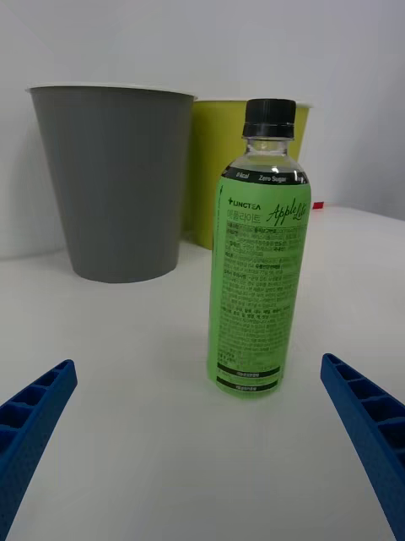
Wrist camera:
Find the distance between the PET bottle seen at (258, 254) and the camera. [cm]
20.2
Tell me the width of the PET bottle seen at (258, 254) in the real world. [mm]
59
